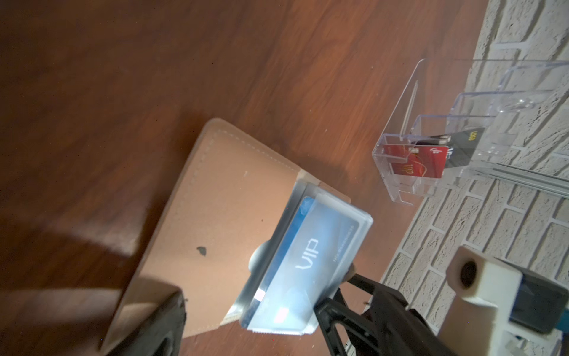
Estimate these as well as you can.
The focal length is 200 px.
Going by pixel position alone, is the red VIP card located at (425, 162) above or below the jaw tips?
Above.
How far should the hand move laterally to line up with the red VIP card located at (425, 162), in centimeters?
Right by 16.1 centimeters.
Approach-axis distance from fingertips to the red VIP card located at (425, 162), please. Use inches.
About 5.6 inches.
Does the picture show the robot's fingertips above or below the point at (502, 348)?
Above.
